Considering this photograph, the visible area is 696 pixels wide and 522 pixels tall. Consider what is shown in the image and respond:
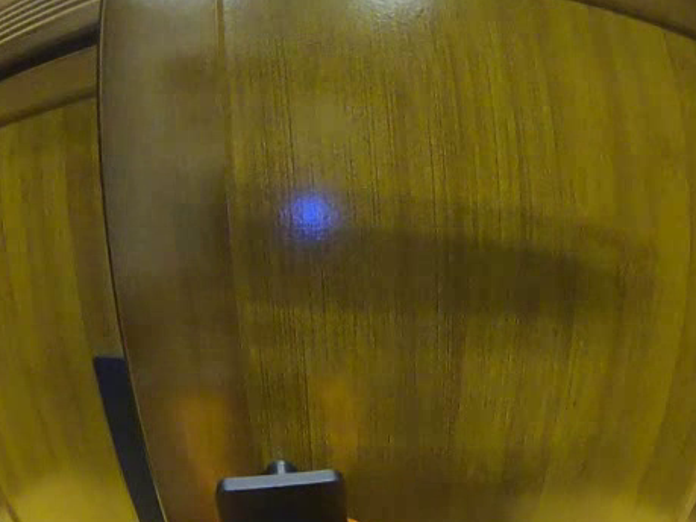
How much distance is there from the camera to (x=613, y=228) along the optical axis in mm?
120

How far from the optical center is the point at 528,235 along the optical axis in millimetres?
122

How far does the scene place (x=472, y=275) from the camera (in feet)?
0.409

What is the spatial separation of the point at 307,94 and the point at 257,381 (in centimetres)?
9.0

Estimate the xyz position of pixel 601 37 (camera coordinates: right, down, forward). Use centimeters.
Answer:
(7.3, -7.5, 11.2)

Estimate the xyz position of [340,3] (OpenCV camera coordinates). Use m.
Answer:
(0.000, -0.080, 0.116)

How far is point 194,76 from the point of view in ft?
0.381

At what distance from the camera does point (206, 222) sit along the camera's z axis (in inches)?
4.76

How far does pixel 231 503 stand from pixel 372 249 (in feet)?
0.261

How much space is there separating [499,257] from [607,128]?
0.172 feet

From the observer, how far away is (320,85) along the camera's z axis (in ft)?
0.392

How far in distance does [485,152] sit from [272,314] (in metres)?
0.075

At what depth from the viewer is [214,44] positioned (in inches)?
4.62

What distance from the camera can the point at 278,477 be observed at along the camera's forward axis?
10.4 centimetres

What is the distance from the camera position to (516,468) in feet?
0.433

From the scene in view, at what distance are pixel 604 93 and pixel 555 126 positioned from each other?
21 millimetres

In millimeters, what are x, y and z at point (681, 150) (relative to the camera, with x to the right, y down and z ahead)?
(98, -40, 115)

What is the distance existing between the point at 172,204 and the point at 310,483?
85 millimetres
